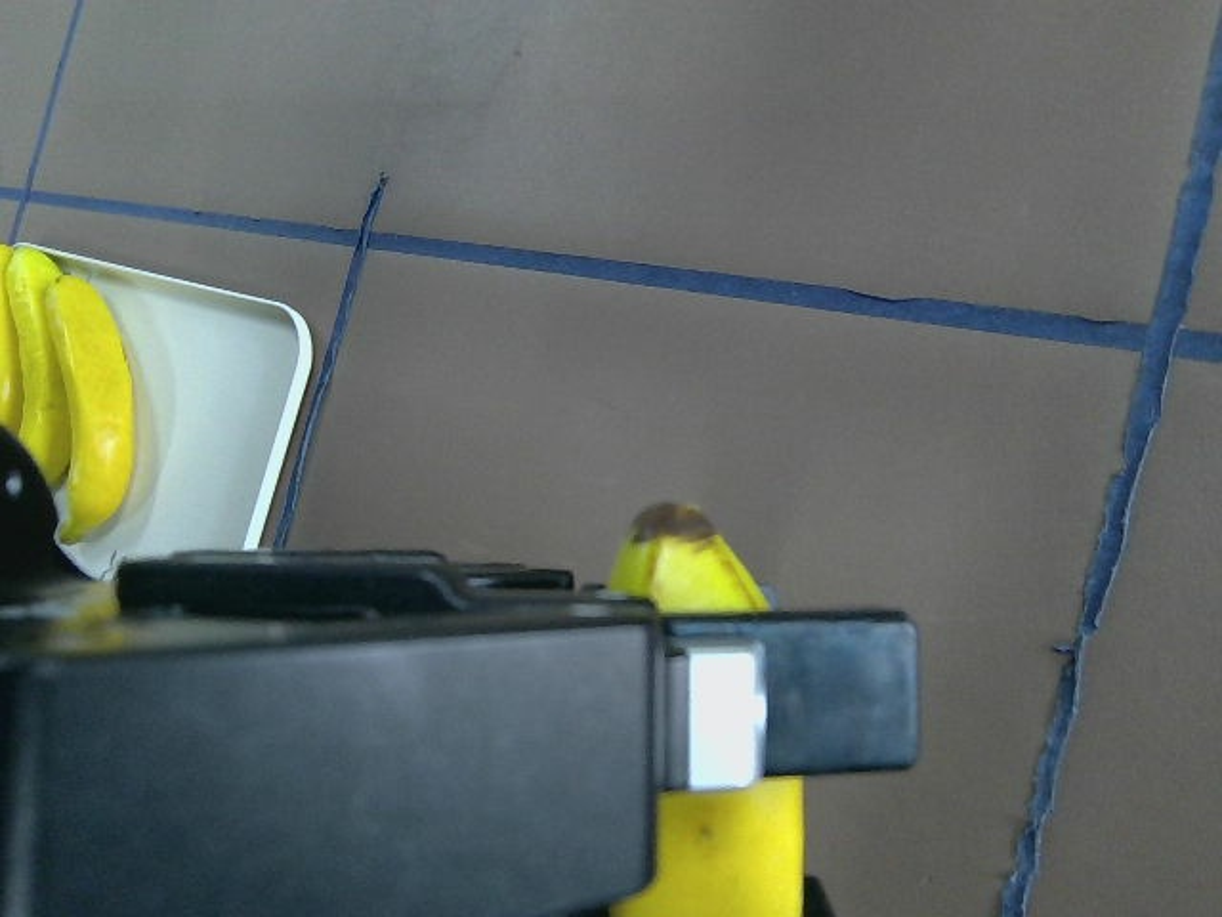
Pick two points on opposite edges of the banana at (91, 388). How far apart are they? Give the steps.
Actual size ≈ 17.1 cm
Opposite edges: (85, 282), (100, 524)
Apparent size = sqrt((100 - 85)^2 + (524 - 282)^2) = 242 px
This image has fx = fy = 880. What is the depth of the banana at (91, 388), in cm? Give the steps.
Depth = focal length * actual size / apparent size = 880 * 17.1 / 242 = 62.2 cm
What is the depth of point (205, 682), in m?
0.079
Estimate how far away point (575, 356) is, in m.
0.420
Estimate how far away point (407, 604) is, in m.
0.103
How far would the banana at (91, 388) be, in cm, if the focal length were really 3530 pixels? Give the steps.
Depth = focal length * actual size / apparent size = 3530 * 17.1 / 242 = 249.4 cm
